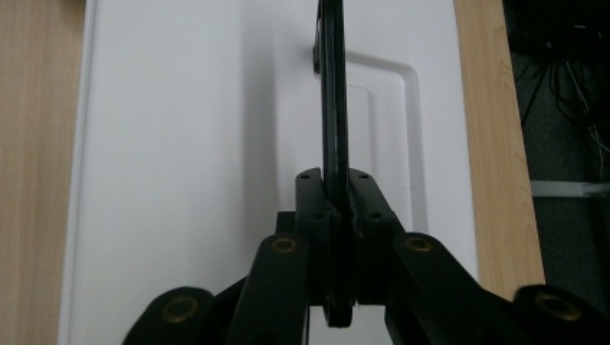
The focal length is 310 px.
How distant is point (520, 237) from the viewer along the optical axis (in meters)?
0.380

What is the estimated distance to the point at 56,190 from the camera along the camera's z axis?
0.235 m

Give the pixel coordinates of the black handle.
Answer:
[331,92]

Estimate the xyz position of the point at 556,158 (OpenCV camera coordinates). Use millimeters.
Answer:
(1078, -57, 1330)

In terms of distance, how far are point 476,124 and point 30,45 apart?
17.39 inches

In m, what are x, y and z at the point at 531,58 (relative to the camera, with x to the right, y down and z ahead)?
(0.983, -0.494, 1.343)

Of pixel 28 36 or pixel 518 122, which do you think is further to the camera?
pixel 518 122

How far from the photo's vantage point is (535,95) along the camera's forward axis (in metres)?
1.336

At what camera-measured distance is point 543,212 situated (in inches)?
49.73

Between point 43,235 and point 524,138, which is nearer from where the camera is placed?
point 43,235

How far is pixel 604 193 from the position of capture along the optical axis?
1297 millimetres

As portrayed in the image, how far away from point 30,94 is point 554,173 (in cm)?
166.8

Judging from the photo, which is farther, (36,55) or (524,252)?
(524,252)

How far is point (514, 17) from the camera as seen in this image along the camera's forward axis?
1.341 m

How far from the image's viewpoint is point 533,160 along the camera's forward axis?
4.216 ft

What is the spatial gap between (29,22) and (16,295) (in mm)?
205

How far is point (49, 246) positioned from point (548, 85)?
1759mm

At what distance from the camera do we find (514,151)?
39.1 centimetres
